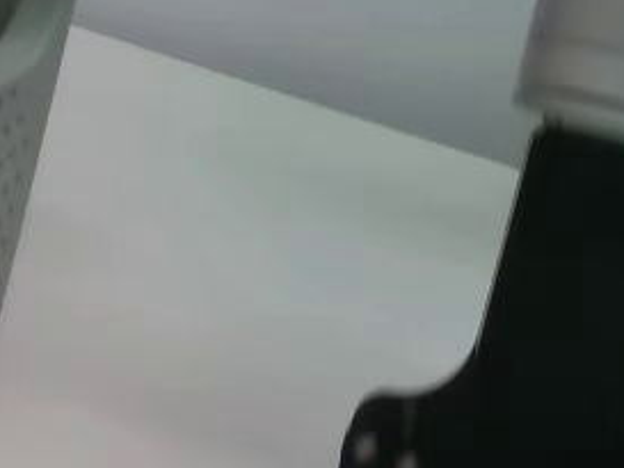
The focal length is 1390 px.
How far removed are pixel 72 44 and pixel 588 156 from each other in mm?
632

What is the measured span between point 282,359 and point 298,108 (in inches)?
13.25

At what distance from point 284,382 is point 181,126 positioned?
0.279m

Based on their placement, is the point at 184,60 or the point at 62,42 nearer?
the point at 62,42

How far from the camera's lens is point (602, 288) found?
31.6 cm

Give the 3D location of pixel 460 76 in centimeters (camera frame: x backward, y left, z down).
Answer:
(-92.4, -9.9, -10.6)

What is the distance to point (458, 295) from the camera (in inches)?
27.18

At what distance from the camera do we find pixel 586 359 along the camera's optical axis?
0.320 metres

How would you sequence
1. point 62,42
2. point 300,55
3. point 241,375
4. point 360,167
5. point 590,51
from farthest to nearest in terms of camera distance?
point 300,55 > point 360,167 > point 241,375 > point 62,42 > point 590,51

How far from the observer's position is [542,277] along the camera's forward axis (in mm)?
320

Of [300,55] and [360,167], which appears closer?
[360,167]

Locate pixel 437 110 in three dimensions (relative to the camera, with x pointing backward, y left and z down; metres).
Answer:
(-0.936, -0.085, -0.083)

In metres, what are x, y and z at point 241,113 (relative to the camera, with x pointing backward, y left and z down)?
(-0.860, 0.044, -0.075)

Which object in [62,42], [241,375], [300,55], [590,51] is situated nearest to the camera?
[590,51]

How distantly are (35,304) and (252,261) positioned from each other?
121 mm

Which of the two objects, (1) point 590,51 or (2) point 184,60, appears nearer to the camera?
(1) point 590,51

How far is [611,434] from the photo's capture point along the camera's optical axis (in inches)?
12.69

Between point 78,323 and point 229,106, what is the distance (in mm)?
313

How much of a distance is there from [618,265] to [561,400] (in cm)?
3.5

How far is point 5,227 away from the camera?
0.403 m

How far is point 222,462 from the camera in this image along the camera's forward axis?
1.668ft

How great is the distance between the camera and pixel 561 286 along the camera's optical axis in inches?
12.52

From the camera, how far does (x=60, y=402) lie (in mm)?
519
